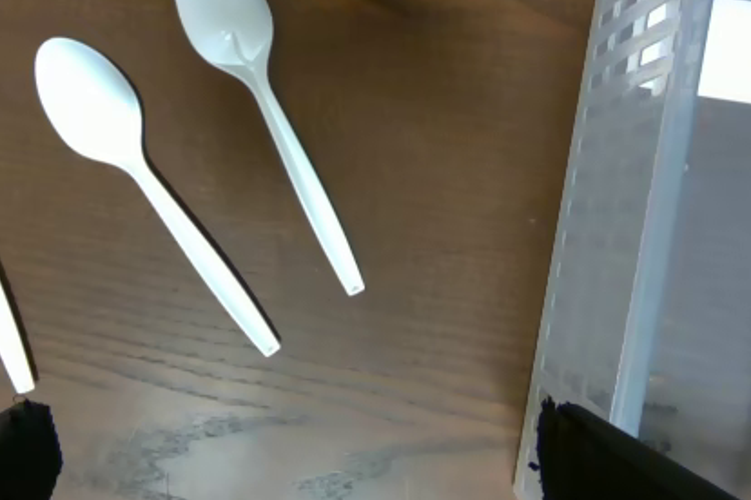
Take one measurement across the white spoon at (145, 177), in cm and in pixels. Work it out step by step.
Actual size ≈ 16.8 cm
Opposite edges: (45, 44), (275, 350)
Size in pixels = √((275 - 45)² + (350 - 44)²) = 383 px
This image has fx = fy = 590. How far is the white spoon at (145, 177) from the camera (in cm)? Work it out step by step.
Depth = focal length × actual size / size in pixels = 590 × 16.8 / 383 = 25.9 cm
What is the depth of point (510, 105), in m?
0.261
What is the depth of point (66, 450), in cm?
26.1
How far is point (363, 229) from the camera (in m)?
0.261
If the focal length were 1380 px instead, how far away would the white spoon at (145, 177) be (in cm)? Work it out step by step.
Depth = focal length × actual size / size in pixels = 1380 × 16.8 / 383 = 60.5 cm
